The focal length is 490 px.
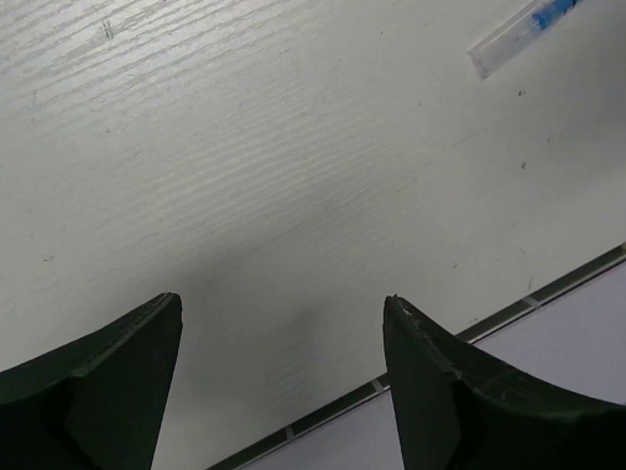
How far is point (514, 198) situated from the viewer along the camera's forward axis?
9.73 inches

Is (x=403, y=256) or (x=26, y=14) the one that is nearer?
(x=26, y=14)

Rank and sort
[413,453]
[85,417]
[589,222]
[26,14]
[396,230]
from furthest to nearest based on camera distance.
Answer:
[589,222] > [396,230] > [26,14] > [413,453] > [85,417]

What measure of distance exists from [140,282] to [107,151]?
0.059 m

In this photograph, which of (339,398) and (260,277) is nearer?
(260,277)

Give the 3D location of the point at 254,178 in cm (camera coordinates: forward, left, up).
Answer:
(21.8, 2.6, 2.5)

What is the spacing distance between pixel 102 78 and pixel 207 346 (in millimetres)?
128

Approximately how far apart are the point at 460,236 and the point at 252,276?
105mm

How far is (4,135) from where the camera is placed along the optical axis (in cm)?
19.3

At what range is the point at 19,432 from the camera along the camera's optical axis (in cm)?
6.3

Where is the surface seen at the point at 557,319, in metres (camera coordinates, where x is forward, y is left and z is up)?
(0.266, -0.133, -0.046)

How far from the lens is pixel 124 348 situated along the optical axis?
0.101 metres

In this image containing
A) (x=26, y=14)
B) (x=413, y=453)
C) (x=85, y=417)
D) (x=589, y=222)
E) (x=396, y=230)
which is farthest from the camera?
(x=589, y=222)

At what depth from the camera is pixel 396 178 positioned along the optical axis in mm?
232

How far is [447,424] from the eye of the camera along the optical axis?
8.5cm

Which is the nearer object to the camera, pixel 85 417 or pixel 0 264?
pixel 85 417

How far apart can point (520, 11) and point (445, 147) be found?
0.226ft

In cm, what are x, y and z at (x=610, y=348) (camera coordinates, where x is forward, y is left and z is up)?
(27.8, -17.0, -6.5)

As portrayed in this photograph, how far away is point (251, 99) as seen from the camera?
21.1 cm

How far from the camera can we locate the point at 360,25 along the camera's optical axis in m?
0.213

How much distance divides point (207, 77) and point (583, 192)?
0.196 m

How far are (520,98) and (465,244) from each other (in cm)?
7.4

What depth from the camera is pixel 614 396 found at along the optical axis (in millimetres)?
287
